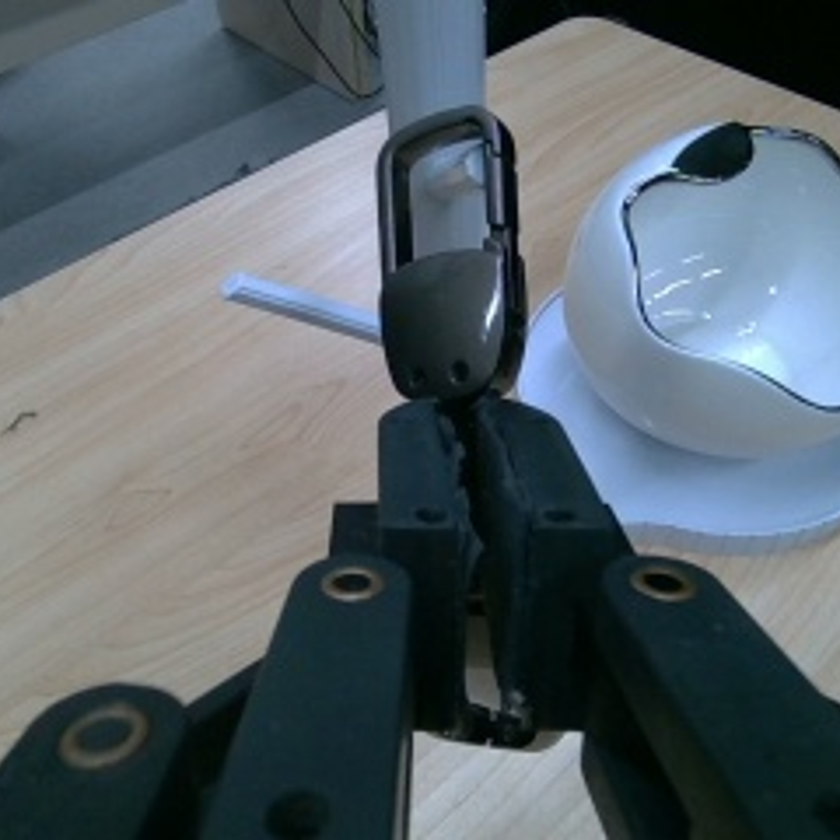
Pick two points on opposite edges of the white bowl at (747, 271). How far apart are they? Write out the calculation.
Real size: about 12.2 cm
Edges: (745, 127), (745, 456)
Apparent size = 456 - 127 = 329 px
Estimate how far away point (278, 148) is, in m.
1.600
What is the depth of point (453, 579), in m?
0.082
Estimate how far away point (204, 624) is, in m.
0.304
